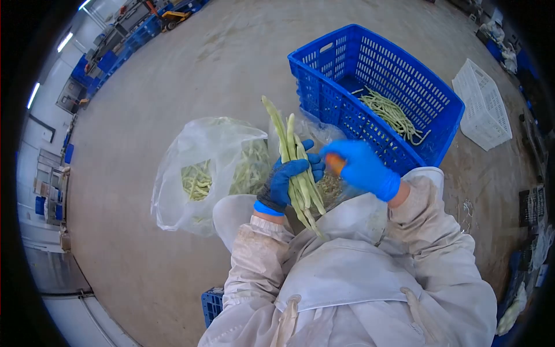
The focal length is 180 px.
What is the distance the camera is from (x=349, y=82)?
1.022 meters

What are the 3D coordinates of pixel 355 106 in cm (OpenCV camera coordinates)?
(22.1, -25.3, 52.5)

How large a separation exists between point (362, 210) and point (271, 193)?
1.114 ft

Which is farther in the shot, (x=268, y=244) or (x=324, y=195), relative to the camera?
(x=324, y=195)

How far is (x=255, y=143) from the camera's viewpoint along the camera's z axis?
68.8cm

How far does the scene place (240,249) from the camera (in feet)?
1.115

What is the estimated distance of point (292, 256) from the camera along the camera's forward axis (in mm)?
430

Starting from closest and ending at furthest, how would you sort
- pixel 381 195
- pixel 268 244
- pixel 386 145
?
pixel 381 195 → pixel 268 244 → pixel 386 145

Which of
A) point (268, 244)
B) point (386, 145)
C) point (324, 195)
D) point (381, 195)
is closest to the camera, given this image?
point (381, 195)

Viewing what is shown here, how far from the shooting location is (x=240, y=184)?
642 mm

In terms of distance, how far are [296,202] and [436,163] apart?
45.1 cm

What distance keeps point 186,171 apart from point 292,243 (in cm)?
60.4

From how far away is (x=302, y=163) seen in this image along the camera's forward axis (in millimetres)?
343

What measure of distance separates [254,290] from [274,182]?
206mm

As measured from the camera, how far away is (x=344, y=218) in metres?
0.569

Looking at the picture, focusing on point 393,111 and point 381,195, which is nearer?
point 381,195

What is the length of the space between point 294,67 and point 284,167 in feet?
1.707

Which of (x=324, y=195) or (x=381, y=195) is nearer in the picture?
(x=381, y=195)

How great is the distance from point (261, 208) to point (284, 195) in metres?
0.055

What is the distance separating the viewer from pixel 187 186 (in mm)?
700

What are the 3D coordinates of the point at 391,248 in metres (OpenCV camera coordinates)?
(0.241, 0.155, 0.349)

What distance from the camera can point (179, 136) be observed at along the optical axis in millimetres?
674

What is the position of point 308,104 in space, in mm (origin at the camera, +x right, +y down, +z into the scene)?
(97, -391, 830)
